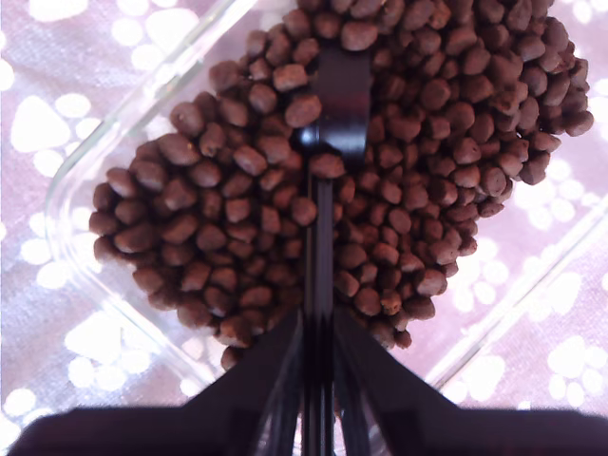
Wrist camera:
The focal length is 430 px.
- nearer item, point (502, 229) vs point (123, 39): point (123, 39)
- point (67, 264) depth (inches): 7
- extra camera distance point (510, 298) compared to point (378, 394) (inches): 5
- nearer of point (79, 347) and point (560, 239): point (79, 347)
- est. distance point (79, 347) to point (502, 229) (inches): 7
- point-to-point distance point (123, 39)–point (510, 298) (inches): 8
